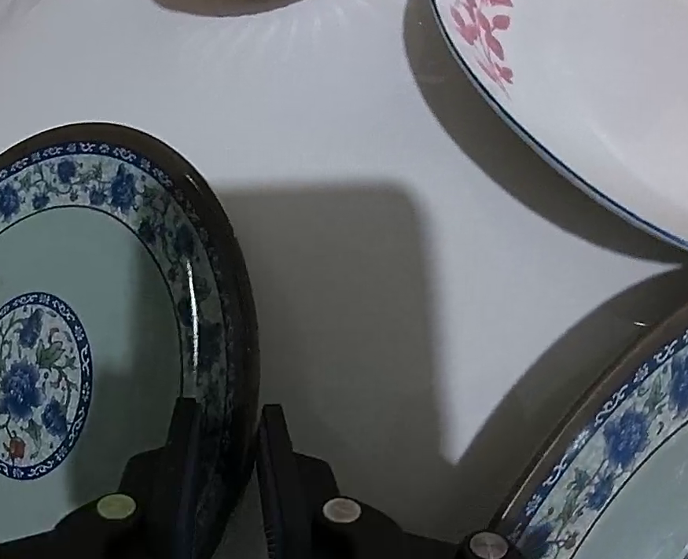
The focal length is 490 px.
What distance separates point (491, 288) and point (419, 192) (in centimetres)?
3.6

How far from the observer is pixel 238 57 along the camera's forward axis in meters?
0.178

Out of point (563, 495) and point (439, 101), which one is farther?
point (439, 101)

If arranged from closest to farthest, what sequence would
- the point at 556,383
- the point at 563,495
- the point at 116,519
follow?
1. the point at 116,519
2. the point at 563,495
3. the point at 556,383

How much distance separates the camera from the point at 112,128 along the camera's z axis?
15.3 centimetres

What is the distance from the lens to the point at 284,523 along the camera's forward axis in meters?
0.075

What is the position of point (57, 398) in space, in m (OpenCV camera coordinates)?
(-0.097, 0.042, 0.142)

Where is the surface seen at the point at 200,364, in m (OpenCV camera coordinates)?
(-0.040, 0.024, 0.131)

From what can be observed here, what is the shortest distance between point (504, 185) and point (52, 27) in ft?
0.887

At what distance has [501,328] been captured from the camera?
127 mm

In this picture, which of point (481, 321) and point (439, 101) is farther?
point (439, 101)

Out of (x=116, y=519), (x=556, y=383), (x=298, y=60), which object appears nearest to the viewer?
(x=116, y=519)

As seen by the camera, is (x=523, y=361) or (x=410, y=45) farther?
(x=410, y=45)

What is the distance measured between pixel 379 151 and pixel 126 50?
0.142 metres

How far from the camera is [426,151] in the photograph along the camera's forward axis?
14.8 cm

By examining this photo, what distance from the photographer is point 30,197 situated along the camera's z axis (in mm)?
163

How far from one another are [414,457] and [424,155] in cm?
8.9

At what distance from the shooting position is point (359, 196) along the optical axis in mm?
148

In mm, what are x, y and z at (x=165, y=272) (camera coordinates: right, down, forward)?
(-55, -2, 144)

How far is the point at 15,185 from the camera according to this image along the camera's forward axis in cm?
16.4

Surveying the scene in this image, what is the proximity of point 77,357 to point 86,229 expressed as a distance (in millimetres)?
47

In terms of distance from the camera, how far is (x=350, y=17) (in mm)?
172

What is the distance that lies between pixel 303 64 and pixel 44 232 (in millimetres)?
120
